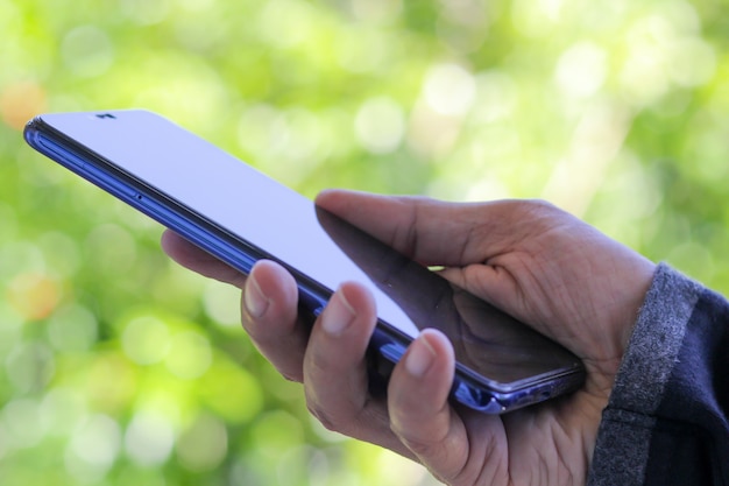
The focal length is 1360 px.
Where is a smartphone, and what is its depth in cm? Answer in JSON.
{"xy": [304, 249], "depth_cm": 37.2}
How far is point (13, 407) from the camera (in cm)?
52.0
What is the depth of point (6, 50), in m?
0.529
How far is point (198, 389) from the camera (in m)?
0.512
